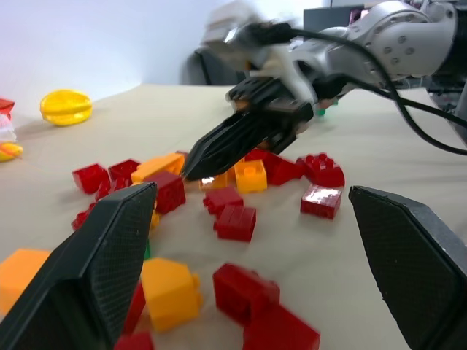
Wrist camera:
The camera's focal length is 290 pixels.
A grasp on the block located at x=245, y=295 requires a jaw opening of about 3.9 centimetres.
